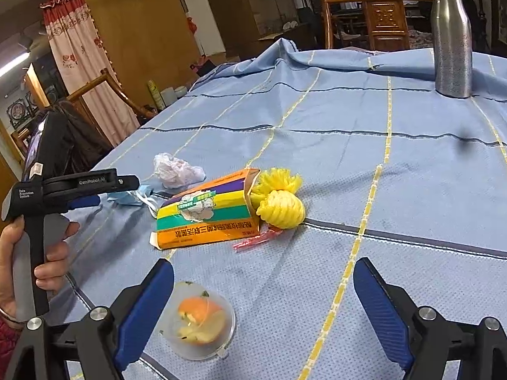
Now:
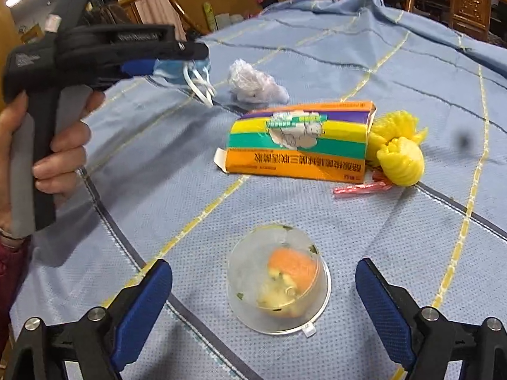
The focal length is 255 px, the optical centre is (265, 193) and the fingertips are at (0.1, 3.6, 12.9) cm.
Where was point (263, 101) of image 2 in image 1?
[183, 185]
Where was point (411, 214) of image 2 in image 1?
[301, 249]
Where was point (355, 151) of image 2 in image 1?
[242, 213]
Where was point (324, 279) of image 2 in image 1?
[228, 315]
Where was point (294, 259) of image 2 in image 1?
[193, 303]
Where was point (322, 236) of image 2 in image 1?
[228, 283]
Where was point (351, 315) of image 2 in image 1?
[254, 338]
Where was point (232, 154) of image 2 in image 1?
[160, 235]
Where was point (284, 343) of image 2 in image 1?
[208, 365]
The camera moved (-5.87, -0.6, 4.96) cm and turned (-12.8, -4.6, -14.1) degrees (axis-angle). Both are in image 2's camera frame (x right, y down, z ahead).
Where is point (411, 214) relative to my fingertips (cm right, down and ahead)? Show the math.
In image 1: (301, 249)
Lens distortion: too large to triangulate
Depth by eye ≈ 14.8 cm
Right of the camera ≈ 9.6 cm
Down from the camera ≈ 1.4 cm
Offset = (right, down, depth) - fingertips = (9.6, 1.4, 14.8) - (0.1, 3.6, 12.9) = (9.5, -2.2, 1.9) cm
If I closed now, would that point be between the fingertips? no
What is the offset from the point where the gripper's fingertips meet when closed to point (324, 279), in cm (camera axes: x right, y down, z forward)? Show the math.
In image 1: (228, 315)
Lens distortion: too large to triangulate
Depth by eye ≈ 12.3 cm
Right of the camera ≈ 3.0 cm
Down from the camera ≈ 4.4 cm
Offset = (right, down, depth) - fingertips = (3.0, 4.4, 12.3) - (0.1, 3.6, 12.9) = (2.9, 0.8, -0.6) cm
If I closed now, would that point be between the fingertips? maybe
